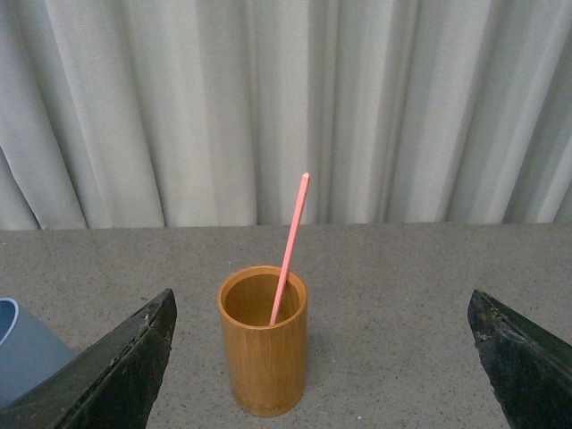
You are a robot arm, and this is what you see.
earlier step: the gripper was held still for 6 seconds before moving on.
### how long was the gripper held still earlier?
it was held still for 6 seconds.

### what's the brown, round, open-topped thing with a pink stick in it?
a cup

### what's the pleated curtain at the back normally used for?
blocking light or giving privacy

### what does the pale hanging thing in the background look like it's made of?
fabric

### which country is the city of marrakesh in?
morocco

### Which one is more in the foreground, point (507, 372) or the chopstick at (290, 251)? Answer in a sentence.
Point (507, 372) is nearer.

